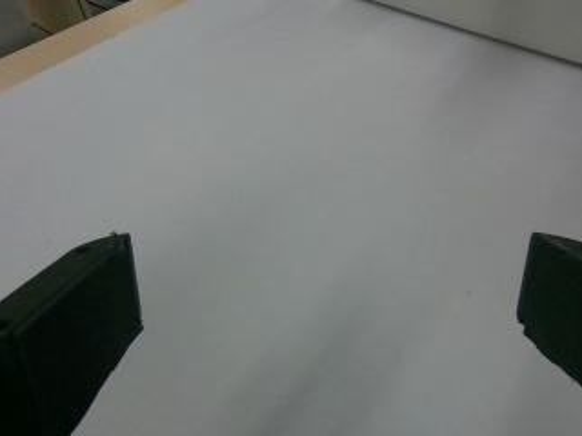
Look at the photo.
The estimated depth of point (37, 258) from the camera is 20.7 centimeters.
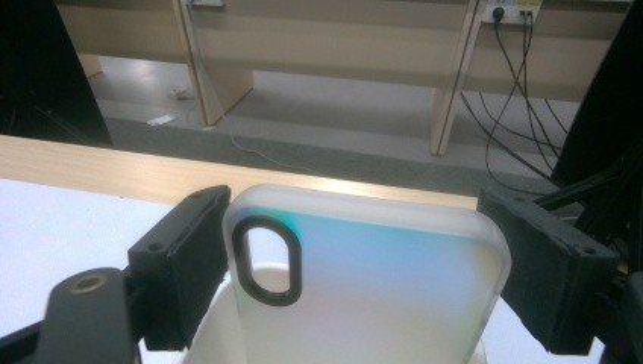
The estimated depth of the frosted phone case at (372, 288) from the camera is 8.1 centimeters.
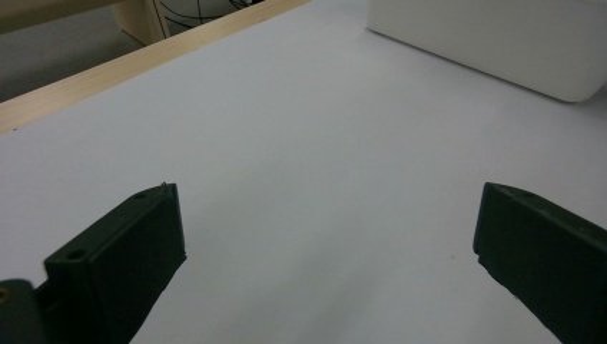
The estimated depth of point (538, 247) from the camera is 7.4 centimeters.
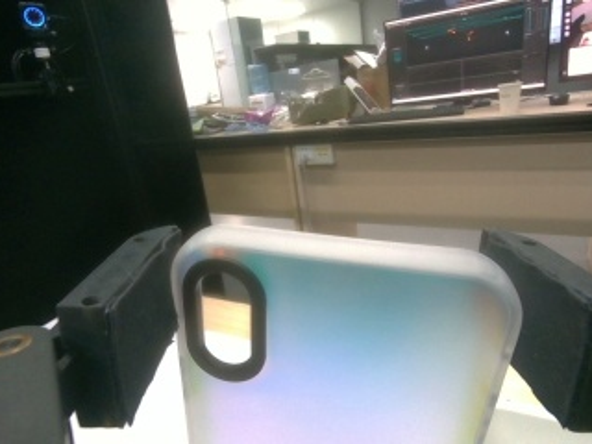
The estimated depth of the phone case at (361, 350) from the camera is 8.2 centimeters.
